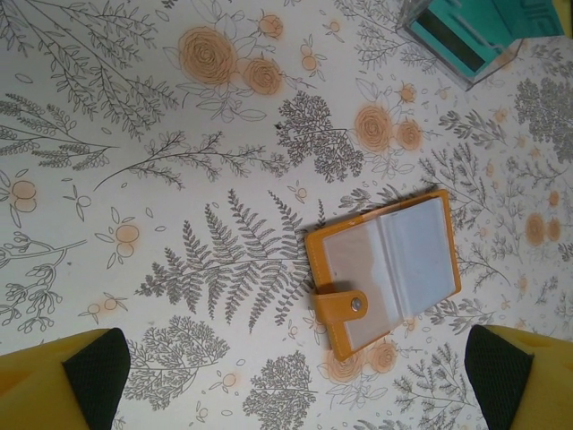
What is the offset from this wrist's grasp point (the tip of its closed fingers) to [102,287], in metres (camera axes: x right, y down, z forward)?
(-0.114, 0.008, 0.114)

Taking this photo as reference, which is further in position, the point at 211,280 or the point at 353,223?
the point at 353,223

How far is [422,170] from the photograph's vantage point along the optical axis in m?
0.327

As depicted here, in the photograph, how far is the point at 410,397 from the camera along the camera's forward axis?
31.8 centimetres

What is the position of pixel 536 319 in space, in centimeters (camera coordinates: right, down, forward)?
(29.4, 12.3, 41.0)

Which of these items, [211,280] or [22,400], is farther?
[211,280]

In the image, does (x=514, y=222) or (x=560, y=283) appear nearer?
(x=514, y=222)

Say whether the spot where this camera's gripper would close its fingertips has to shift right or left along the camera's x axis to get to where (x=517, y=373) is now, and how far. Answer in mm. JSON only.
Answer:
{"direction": "right", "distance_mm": 46}

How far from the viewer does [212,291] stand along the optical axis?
237mm

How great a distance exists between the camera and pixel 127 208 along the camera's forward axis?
21.4cm

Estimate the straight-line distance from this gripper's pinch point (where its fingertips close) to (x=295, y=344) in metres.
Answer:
0.183

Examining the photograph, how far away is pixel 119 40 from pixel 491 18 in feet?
1.011

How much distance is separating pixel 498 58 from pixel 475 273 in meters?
0.236

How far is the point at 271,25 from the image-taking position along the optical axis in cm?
25.8

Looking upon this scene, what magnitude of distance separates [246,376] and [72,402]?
19.2cm

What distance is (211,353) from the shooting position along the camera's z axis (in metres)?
0.237

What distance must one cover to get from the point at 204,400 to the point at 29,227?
0.502 feet

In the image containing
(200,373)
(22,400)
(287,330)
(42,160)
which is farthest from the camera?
(287,330)

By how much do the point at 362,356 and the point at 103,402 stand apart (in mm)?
247

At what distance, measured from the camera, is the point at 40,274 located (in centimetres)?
19.4

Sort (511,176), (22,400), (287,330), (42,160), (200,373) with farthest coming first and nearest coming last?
(511,176) → (287,330) → (200,373) → (42,160) → (22,400)

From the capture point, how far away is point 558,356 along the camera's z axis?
0.229 feet

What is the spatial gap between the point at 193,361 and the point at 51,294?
0.095 meters

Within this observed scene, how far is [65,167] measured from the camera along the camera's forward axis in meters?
0.199

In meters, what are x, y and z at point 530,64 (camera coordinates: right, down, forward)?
(0.285, -0.178, 0.408)

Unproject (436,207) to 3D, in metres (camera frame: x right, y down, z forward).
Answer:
(0.134, -0.007, 0.316)

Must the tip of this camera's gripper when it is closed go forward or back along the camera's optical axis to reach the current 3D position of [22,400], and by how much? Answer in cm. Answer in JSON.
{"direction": "back", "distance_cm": 3.4}
